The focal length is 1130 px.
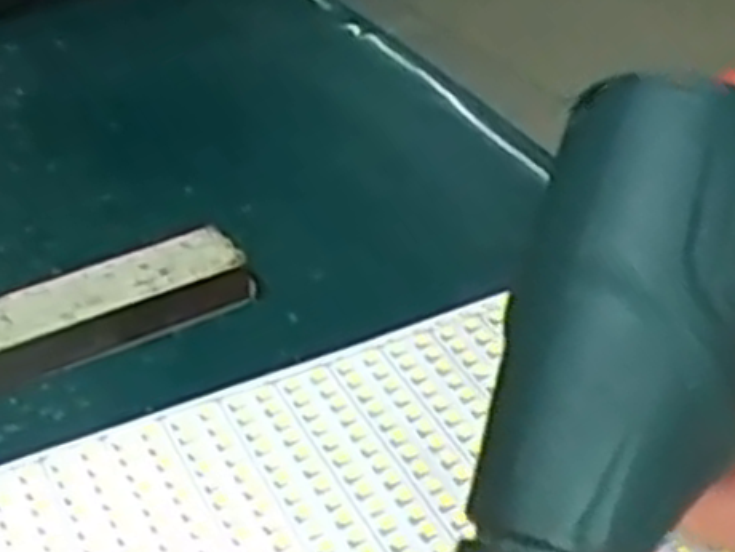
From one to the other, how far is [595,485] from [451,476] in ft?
0.471

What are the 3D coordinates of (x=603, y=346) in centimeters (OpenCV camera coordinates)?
(3.6, 1.1, 17.9)

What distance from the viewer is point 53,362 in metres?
0.355

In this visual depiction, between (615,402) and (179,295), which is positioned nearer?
(615,402)

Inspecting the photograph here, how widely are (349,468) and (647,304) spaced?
0.153 metres

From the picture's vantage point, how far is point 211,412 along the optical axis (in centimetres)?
33.2

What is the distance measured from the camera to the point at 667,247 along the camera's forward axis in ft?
0.591

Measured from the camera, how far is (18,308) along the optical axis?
0.356 meters

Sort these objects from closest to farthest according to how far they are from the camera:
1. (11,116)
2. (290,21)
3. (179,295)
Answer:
(179,295) < (11,116) < (290,21)

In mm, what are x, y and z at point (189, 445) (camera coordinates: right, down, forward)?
(-51, 49, 321)

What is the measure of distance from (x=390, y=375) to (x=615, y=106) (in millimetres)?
169

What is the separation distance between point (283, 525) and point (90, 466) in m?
0.059

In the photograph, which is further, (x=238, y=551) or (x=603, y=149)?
(x=238, y=551)

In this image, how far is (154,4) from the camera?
56.8 centimetres

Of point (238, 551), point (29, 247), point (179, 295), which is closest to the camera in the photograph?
point (238, 551)

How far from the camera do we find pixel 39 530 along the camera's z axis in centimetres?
29.6

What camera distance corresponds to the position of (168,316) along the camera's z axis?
37.2 cm

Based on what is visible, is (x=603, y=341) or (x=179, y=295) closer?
(x=603, y=341)

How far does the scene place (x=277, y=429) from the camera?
327 millimetres

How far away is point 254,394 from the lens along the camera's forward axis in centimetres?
33.9

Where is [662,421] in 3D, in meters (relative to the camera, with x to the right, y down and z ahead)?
(0.045, 0.022, 0.177)

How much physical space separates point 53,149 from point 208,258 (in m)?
0.124
